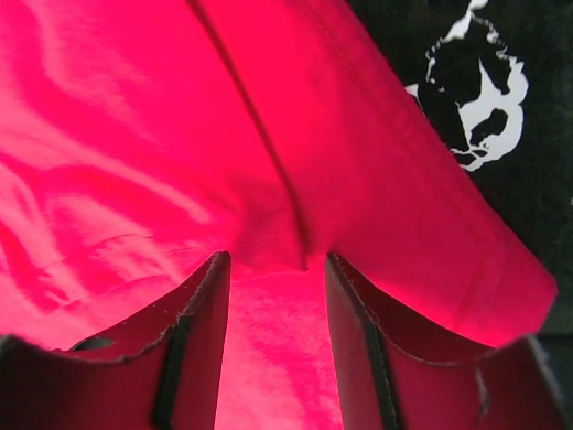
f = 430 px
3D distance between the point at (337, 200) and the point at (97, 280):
0.12 metres
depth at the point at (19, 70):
0.15 metres
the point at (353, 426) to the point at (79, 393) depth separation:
0.05 metres
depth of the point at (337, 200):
0.14 metres
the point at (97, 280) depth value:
0.20 metres
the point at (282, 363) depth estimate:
0.19 metres
